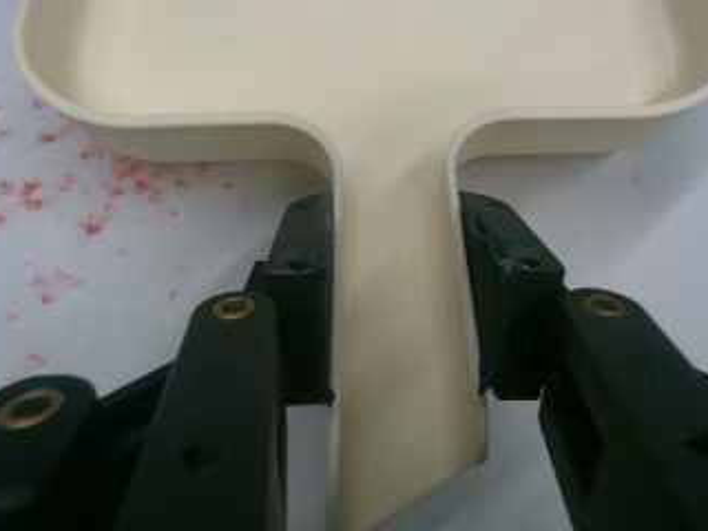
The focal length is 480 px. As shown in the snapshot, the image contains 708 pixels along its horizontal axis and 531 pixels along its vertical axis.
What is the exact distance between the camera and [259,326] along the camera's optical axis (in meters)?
0.07

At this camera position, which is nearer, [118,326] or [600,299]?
[600,299]

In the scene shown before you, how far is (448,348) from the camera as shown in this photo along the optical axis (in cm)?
9.8

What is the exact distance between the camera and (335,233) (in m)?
0.09

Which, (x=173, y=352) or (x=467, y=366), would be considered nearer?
(x=467, y=366)

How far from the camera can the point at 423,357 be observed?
0.10 m

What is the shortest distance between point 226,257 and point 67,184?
4.9cm

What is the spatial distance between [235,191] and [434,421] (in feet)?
0.26

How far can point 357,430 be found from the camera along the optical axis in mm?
95

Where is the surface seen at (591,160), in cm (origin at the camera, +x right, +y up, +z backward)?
(6.7, 3.0, -13.3)

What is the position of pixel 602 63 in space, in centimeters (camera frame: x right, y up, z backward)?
(6.8, 5.5, -12.7)

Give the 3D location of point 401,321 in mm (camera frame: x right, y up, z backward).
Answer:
(10, -12, -101)

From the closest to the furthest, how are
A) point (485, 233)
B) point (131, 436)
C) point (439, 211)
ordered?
point (131, 436)
point (485, 233)
point (439, 211)

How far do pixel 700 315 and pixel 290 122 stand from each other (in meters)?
0.11

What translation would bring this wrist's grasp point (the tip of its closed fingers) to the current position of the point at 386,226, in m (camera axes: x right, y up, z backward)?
(-0.001, 0.004, -0.001)

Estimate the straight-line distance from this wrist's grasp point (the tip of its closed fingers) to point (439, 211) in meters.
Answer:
0.01

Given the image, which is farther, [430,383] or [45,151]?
[45,151]

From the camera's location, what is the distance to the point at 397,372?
3.86 inches

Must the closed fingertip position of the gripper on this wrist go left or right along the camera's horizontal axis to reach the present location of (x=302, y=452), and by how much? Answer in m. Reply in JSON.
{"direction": "left", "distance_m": 0.021}

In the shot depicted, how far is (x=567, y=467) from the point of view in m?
0.07

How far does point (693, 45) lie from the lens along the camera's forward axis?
116 mm

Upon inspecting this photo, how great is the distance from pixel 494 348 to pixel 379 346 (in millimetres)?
29

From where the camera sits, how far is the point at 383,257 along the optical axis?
106 mm

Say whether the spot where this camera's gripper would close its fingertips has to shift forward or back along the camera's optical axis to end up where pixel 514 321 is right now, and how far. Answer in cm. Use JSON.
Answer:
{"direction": "back", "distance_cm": 3.4}

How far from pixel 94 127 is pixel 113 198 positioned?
36 millimetres

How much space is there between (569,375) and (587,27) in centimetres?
11.1

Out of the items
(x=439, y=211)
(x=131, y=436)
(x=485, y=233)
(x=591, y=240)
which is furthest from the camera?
(x=591, y=240)
